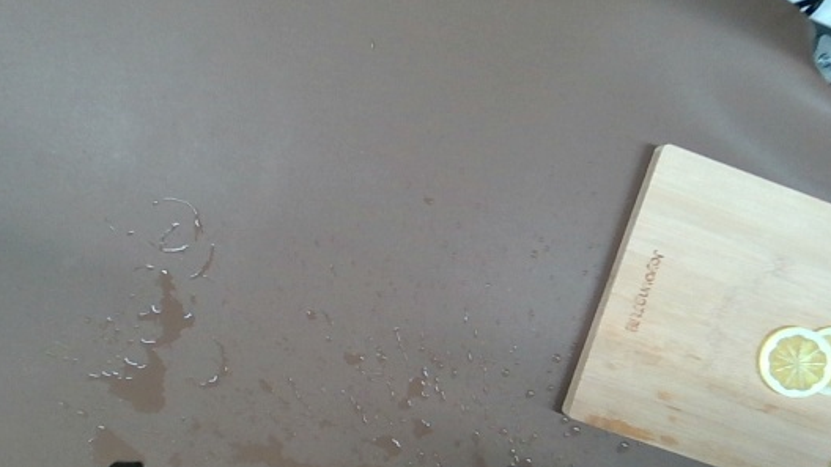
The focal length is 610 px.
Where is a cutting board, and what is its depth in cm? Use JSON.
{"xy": [731, 257], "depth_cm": 50.3}
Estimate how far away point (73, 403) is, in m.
0.504
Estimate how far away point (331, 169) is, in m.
0.503
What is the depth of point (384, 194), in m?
0.505
